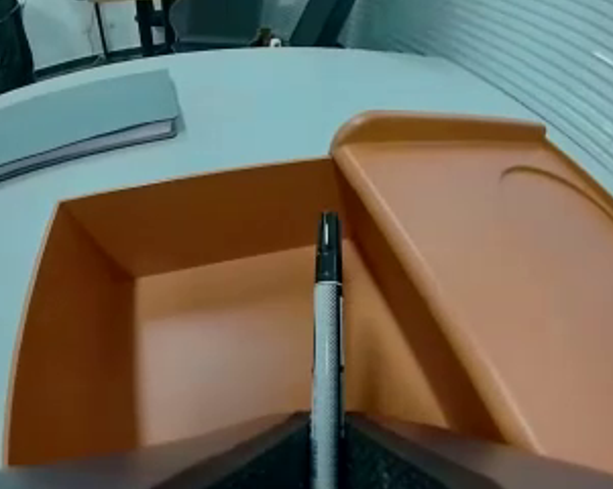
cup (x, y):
not visible
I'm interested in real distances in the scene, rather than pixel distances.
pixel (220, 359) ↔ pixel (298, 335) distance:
3.6cm
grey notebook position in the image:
(62, 129)
